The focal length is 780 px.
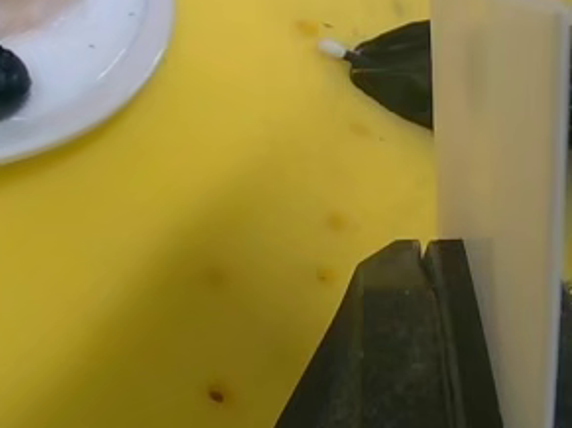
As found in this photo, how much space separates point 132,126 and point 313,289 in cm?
5.1

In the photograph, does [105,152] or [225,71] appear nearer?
[105,152]

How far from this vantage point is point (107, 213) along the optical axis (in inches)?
5.90

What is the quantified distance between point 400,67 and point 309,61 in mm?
23

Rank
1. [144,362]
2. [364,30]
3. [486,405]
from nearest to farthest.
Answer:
1. [486,405]
2. [144,362]
3. [364,30]

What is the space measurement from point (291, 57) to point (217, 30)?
0.02 m

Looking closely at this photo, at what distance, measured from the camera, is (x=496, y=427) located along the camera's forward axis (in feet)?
0.20

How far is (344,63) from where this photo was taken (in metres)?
0.21

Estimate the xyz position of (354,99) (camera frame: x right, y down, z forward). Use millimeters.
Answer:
(18, -30, 199)

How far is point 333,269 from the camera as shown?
6.40 inches

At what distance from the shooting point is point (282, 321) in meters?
0.15

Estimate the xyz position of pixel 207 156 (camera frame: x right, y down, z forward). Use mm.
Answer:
(-16, -12, 169)

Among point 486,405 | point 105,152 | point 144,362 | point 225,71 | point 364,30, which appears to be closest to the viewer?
point 486,405

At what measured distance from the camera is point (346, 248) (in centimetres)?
16.8

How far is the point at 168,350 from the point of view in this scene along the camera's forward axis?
0.446 ft

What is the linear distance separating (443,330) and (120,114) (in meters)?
0.11

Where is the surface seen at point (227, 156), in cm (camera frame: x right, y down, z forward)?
(-1.2, -1.2, 17.1)

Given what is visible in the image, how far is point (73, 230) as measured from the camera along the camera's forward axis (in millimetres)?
145

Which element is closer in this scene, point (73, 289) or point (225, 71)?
point (73, 289)

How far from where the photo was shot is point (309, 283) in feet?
0.52

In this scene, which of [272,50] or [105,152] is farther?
[272,50]

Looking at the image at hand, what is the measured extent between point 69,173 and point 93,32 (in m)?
0.03
